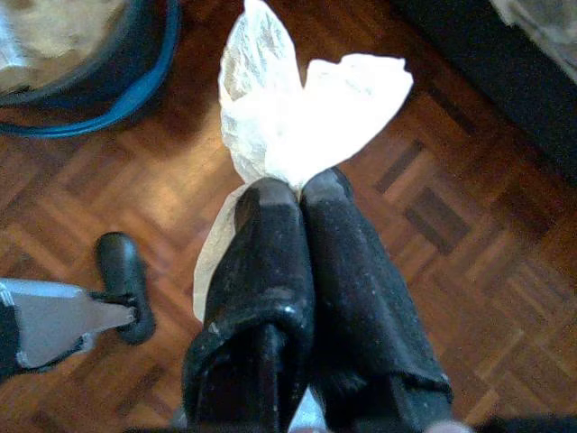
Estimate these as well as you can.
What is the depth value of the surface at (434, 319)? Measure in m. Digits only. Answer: 0.726
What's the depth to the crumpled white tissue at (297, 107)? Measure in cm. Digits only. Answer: 9.5
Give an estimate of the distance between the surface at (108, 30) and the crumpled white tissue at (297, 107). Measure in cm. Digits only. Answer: 45.4
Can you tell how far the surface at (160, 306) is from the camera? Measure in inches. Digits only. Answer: 25.6
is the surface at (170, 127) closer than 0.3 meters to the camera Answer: no
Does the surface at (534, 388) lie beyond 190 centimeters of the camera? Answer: no
